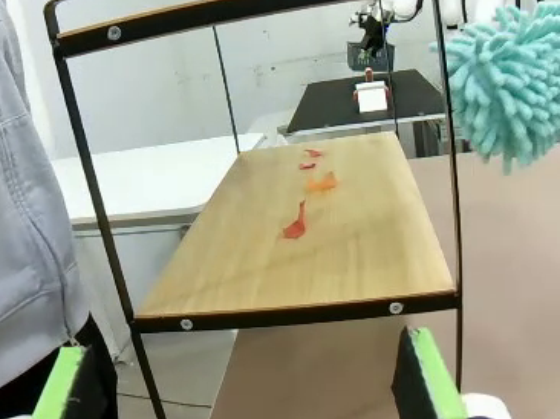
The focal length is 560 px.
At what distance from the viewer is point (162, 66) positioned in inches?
124.72

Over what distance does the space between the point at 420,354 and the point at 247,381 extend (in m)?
0.414

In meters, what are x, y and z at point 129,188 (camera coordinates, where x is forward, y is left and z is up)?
(1.223, 0.339, 0.046)

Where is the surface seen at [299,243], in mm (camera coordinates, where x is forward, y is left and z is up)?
(406, -14, -25)

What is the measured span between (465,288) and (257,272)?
32.9 cm

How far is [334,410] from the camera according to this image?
1.498 feet

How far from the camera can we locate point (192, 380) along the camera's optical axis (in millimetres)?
1952

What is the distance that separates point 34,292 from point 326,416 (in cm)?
32.3

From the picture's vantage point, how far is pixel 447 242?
725 millimetres

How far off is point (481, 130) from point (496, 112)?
16mm

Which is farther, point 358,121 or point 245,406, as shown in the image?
point 358,121

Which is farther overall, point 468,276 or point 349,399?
point 468,276

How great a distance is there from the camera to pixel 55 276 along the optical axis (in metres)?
0.577

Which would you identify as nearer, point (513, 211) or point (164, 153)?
point (513, 211)

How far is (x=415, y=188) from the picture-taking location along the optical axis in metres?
0.481

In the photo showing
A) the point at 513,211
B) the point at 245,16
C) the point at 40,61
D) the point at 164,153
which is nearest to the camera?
the point at 245,16

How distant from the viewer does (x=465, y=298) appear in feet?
1.926

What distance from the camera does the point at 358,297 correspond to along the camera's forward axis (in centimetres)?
32.3

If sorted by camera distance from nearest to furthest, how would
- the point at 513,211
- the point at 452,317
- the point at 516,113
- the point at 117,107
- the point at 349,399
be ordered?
the point at 516,113, the point at 349,399, the point at 452,317, the point at 513,211, the point at 117,107

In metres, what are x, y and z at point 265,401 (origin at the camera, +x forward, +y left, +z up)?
(0.481, 0.010, -0.172)

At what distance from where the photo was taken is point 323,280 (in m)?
0.349

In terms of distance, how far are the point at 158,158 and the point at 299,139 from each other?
0.615 m

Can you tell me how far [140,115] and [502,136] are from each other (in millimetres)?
2555
